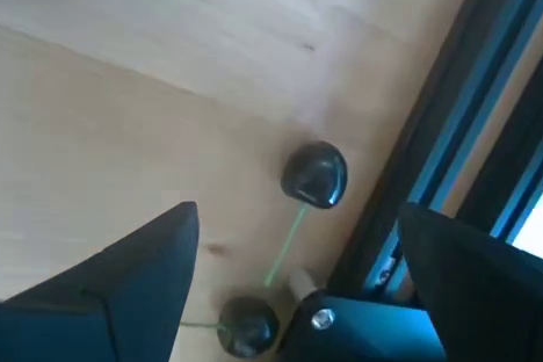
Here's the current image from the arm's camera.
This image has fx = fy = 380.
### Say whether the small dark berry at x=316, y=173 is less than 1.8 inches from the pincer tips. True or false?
True.

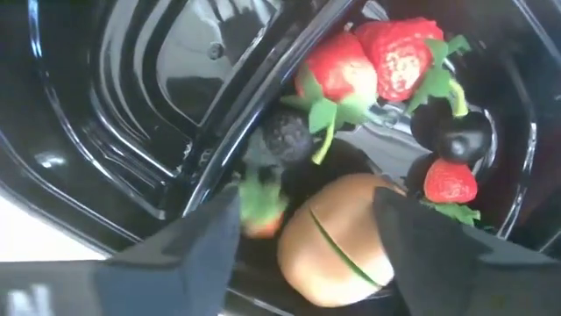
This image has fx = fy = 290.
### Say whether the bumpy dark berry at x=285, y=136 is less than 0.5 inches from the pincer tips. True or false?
False.

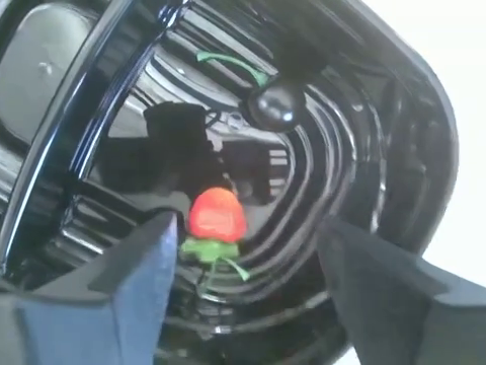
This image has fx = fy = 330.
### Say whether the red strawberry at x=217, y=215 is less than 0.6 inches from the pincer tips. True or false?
False.

